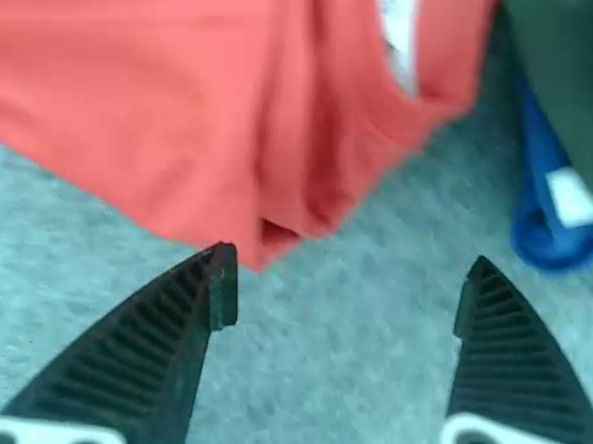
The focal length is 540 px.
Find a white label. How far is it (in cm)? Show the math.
Position in the image: (576, 205)
Edge pixels: (559, 170), (586, 224)
Span in the image = √((586 − 559)² + (224 − 170)²) = 60 px
True span ≈ 1.6 cm
Depth = focal length × true span / span in the image = 540 × 1.6 / 60 = 14.4 cm
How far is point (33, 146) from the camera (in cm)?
16.0
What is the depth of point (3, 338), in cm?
17.7
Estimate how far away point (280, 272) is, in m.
0.181
